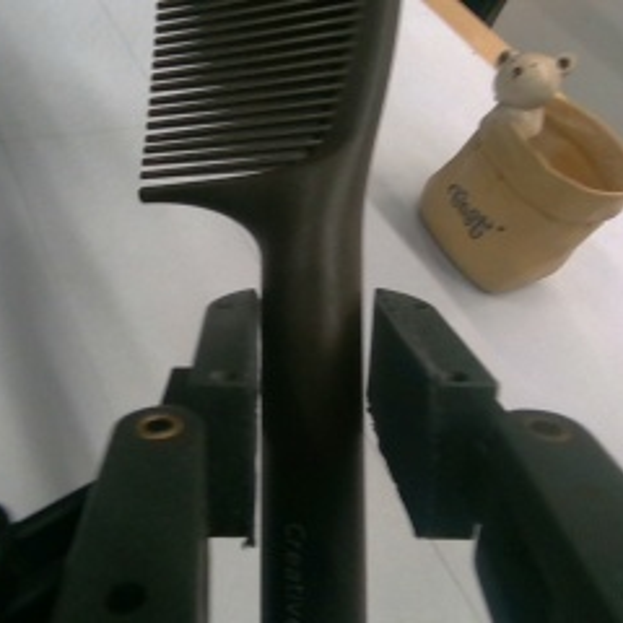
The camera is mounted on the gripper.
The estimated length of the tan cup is 10.0 cm.
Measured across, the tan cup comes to 7.1 cm.
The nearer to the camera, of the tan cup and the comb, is the comb.
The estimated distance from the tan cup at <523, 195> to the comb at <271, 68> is 20.6 cm.
